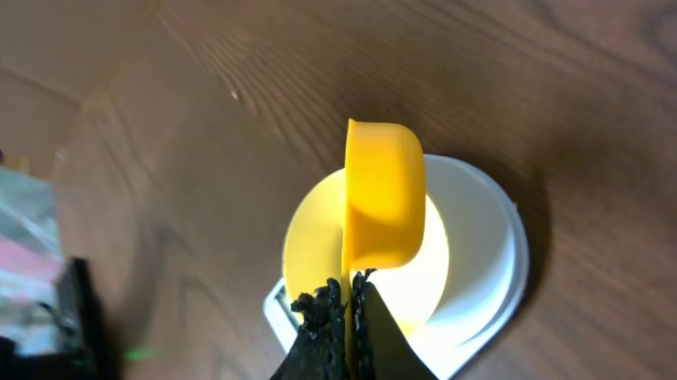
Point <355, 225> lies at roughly 115 millimetres from the camera.
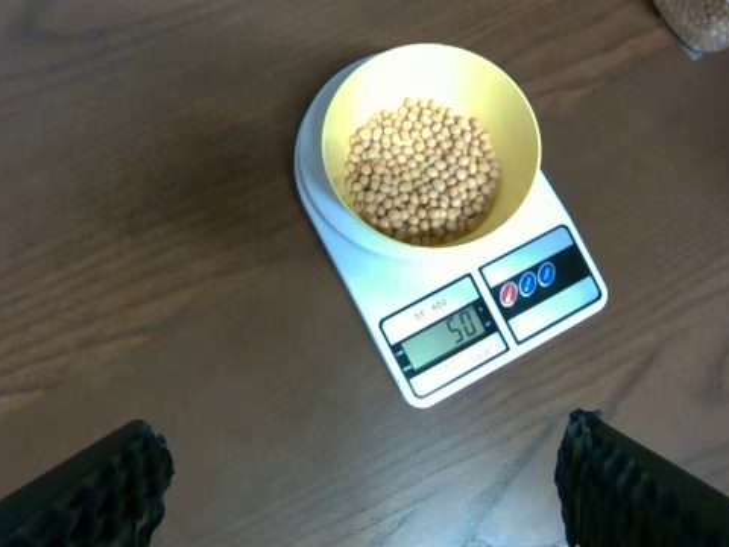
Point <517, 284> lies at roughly 318 millimetres from the camera.
